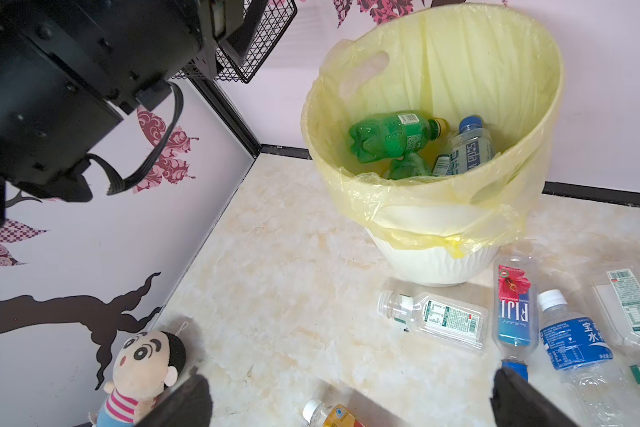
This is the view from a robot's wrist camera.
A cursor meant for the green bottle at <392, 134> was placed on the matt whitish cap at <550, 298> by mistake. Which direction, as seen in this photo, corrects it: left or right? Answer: Left.
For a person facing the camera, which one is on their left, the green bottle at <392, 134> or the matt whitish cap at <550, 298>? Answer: The matt whitish cap.
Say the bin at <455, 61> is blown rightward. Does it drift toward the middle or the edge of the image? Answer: The edge.
